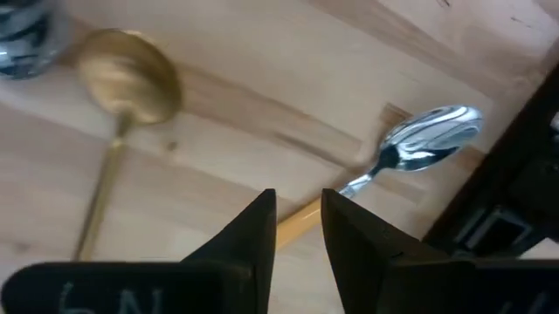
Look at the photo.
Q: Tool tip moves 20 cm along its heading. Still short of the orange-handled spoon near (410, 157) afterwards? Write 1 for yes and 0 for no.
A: 0
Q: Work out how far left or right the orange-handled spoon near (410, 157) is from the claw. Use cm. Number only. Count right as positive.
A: 7.4
